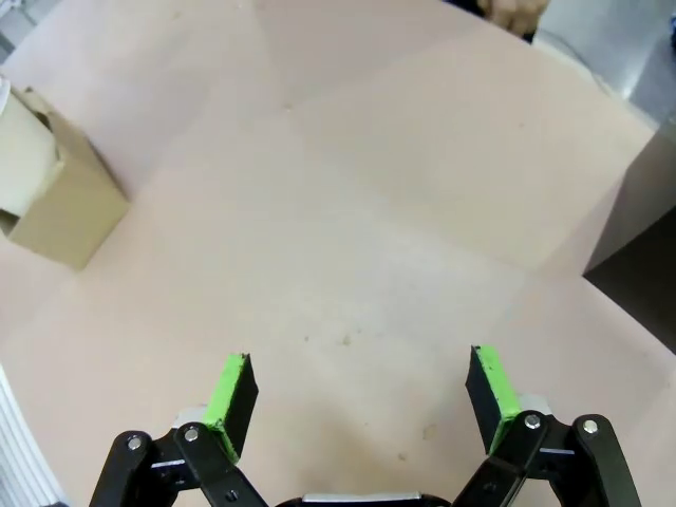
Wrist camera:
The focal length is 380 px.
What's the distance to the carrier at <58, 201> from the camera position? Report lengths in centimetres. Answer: 24.4
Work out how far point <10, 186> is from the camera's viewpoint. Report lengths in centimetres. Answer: 21.0
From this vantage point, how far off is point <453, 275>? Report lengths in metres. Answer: 0.241
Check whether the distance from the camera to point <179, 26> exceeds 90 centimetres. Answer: No
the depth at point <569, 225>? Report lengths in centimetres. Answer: 23.5
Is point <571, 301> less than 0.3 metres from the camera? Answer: Yes
